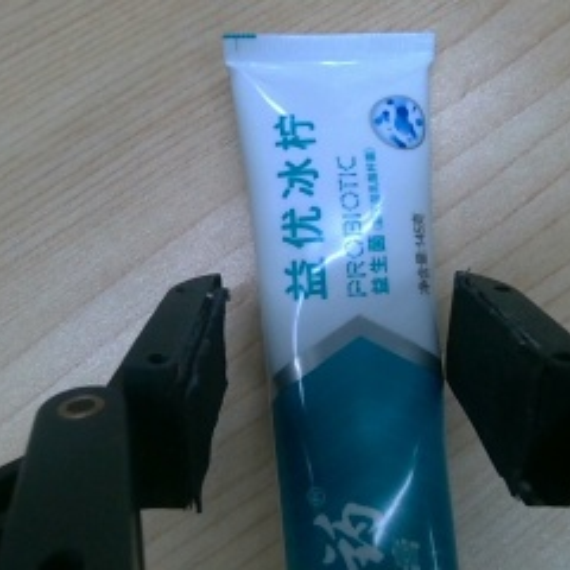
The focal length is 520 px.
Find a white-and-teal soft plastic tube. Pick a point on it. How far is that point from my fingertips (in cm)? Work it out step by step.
Where the fingertips would meet: at (329, 319), depth ≈ 11.4 cm
White-and-teal soft plastic tube: at (328, 89), depth ≈ 10.8 cm
Ahead = object depth − fingertip depth = 10.8 − 11.4 = -0.6 cm
Right of the fingertips ≈ 0.0 cm
Down from the fingertips ≈ -4.9 cm
Total distance = √(ahead² + right² + down²) = √((-0.6)² + 0.0² + (-4.9)²) = 4.9 cm
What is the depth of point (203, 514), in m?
0.12
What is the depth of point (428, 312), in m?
0.10
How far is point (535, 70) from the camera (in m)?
0.12
